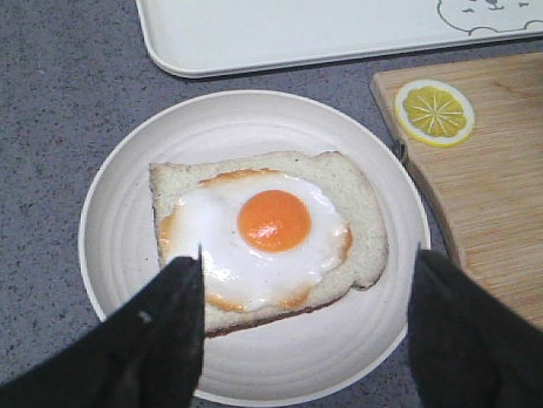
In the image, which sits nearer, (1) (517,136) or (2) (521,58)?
(1) (517,136)

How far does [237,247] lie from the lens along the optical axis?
32.3 cm

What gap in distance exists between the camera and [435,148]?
38.5 cm

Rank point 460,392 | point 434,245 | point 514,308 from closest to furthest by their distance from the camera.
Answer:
point 460,392, point 514,308, point 434,245

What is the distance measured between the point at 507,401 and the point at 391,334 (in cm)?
24.4

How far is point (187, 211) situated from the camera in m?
0.329

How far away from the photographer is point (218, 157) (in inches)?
14.75

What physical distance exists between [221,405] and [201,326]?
0.686ft

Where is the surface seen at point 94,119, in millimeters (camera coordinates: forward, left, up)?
(388, 118, 57)

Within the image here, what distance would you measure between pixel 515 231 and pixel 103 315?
0.811ft

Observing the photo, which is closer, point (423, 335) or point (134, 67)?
point (423, 335)

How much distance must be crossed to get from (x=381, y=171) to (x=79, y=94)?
211mm

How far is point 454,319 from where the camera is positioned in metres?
0.093

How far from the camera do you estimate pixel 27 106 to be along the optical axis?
388 millimetres

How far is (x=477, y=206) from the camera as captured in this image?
36.5 cm

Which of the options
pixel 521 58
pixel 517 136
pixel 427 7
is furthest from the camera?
pixel 427 7

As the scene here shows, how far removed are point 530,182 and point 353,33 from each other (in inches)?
7.09

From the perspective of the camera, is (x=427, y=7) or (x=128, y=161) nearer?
(x=128, y=161)

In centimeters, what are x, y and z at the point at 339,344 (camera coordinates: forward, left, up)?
(32.2, -3.8, -7.7)

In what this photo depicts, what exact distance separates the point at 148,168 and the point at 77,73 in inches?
4.02

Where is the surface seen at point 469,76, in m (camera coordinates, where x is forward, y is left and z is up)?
(0.425, -0.151, 0.096)

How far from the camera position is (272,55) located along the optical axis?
432mm

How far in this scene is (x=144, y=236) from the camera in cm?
34.5
